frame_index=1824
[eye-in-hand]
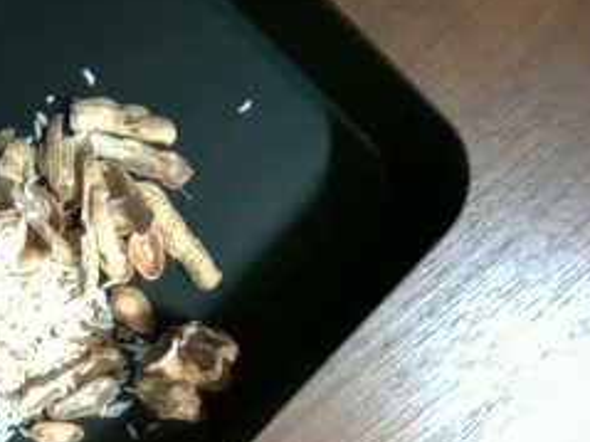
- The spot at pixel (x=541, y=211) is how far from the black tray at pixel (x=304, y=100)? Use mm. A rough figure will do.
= 101
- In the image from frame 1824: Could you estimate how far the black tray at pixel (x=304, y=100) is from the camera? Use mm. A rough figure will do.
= 298
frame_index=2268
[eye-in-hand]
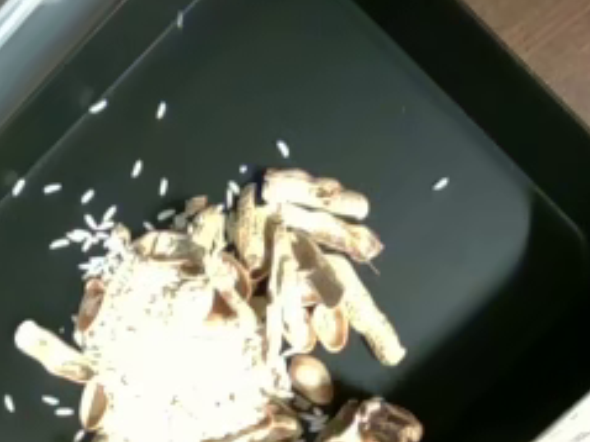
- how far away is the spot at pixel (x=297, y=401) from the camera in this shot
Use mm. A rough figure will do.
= 292
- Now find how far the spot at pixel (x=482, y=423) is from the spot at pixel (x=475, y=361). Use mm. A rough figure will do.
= 22
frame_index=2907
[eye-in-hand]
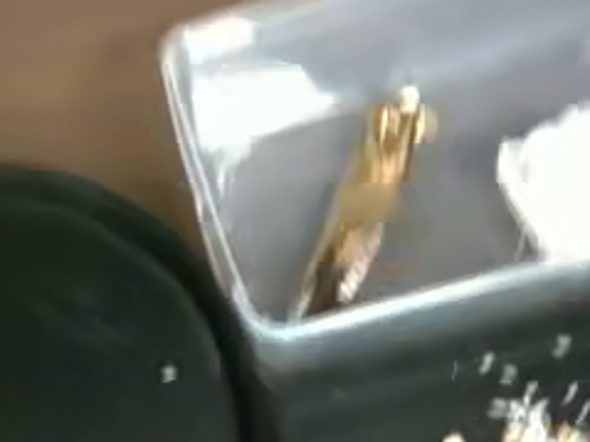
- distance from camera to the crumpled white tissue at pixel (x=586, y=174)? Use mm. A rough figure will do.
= 475
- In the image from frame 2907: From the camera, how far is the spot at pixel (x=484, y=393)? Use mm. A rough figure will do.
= 466
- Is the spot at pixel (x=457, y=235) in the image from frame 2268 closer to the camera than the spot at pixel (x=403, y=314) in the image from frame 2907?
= yes
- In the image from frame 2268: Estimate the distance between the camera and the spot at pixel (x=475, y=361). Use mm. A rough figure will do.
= 306
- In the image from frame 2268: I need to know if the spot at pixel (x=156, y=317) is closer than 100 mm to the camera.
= no
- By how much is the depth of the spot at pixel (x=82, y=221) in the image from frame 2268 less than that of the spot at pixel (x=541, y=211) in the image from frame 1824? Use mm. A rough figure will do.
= 46
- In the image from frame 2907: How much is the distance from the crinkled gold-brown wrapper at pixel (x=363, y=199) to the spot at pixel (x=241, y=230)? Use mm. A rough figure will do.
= 75
